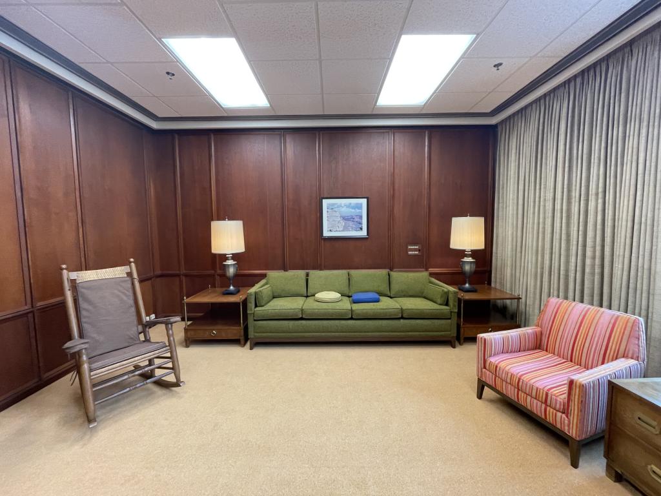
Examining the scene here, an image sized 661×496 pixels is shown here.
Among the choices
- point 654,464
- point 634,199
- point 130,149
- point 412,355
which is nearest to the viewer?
point 654,464

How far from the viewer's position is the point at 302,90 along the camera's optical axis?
3.15 m

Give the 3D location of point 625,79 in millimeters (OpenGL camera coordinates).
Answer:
(2411, 1376, -2322)

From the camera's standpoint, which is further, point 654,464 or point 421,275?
point 421,275

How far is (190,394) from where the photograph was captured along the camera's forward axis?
2.46 metres

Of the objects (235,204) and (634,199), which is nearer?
(634,199)

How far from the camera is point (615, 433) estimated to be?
1568 millimetres

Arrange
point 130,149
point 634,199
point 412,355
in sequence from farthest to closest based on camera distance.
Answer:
point 130,149, point 412,355, point 634,199

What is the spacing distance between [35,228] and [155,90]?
5.93 feet

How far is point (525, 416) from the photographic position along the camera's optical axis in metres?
2.13

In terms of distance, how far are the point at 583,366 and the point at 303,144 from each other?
3.84 meters

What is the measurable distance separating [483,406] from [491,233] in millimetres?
2696

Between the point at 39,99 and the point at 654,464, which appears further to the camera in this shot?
the point at 39,99

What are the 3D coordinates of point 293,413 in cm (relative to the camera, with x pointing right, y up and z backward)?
(-29, -127, -219)

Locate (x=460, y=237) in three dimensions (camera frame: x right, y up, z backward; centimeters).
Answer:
(165, 13, -360)

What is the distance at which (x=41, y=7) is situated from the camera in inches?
75.9

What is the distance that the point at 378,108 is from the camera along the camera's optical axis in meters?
3.70

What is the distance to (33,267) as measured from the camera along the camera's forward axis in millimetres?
2506

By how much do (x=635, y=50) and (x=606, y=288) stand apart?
76.0 inches

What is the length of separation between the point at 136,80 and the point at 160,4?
1309 millimetres

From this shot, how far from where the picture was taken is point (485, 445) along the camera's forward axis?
1839 mm

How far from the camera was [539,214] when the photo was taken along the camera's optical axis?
129 inches

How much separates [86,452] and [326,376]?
5.85 feet
